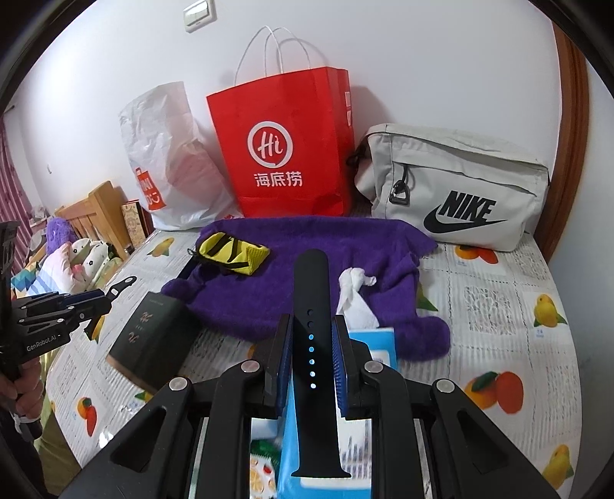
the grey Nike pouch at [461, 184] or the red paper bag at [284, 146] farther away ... red paper bag
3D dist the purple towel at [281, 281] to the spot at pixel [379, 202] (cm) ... 20.2
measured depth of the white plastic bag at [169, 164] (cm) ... 35.5
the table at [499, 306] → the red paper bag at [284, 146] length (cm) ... 40.6
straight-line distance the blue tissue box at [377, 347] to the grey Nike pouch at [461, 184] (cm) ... 26.7
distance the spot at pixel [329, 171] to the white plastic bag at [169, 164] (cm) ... 29.7
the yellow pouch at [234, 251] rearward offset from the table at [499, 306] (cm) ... 11.8
